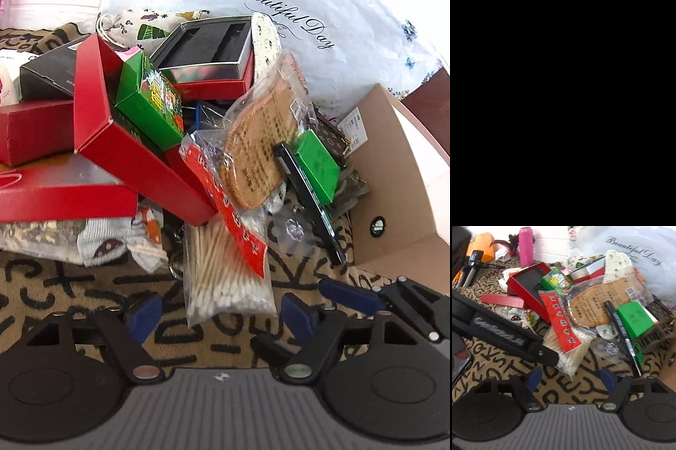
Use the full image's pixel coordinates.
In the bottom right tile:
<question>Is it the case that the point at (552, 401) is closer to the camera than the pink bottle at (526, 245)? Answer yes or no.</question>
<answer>Yes</answer>
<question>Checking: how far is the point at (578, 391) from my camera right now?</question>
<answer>178 mm</answer>
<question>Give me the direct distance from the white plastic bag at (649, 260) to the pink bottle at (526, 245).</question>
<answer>485 mm</answer>
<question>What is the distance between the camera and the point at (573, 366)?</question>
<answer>189 mm</answer>
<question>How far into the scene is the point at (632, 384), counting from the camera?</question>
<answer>75 mm</answer>
